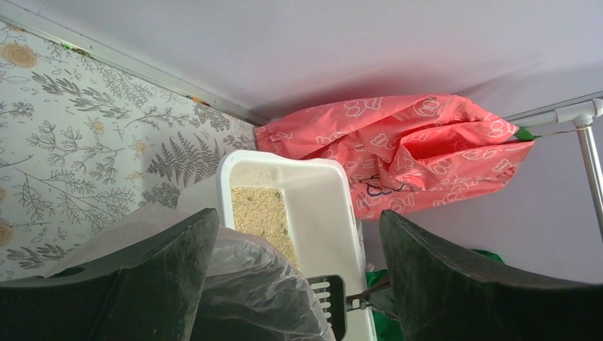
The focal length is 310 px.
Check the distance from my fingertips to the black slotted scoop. The fingertips are 37.9 cm from the black slotted scoop.
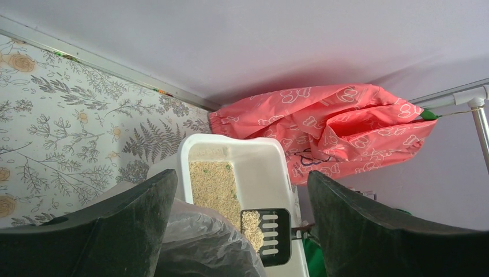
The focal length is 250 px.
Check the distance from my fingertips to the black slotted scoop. The fingertips are 36.0 cm from the black slotted scoop.
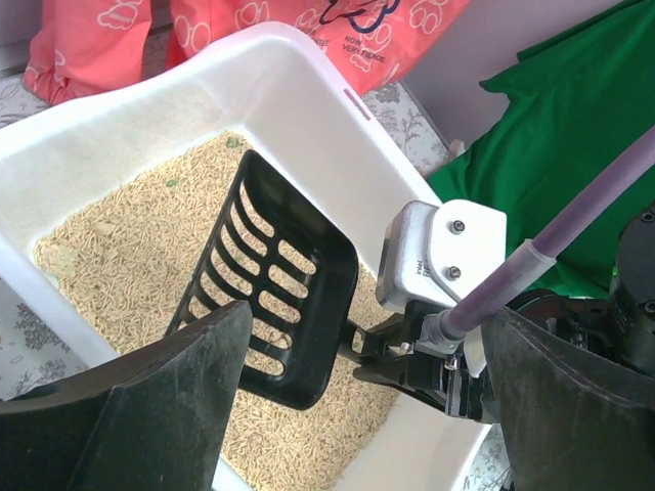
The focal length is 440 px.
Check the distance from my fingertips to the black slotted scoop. The fingertips are 11.2 cm from the black slotted scoop.
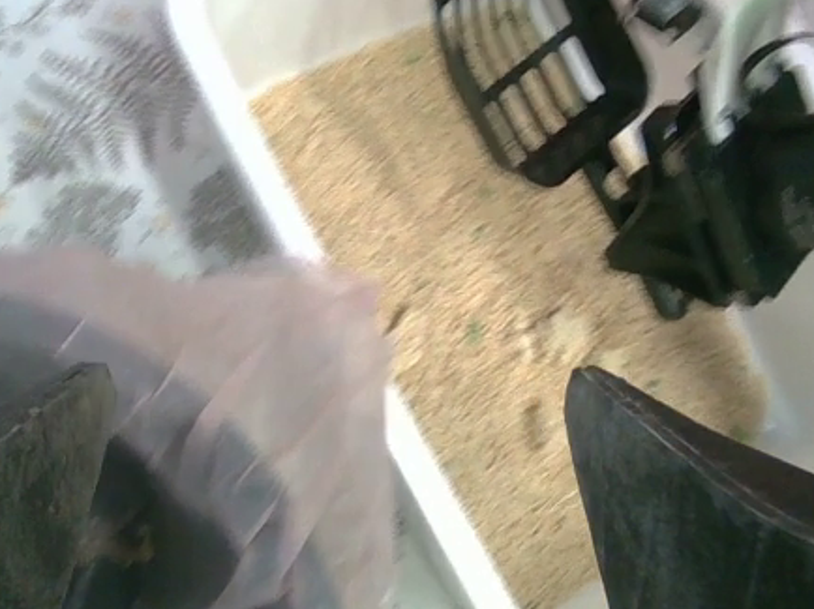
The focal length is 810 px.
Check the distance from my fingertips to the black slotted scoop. The fingertips are 32.2 cm from the black slotted scoop.
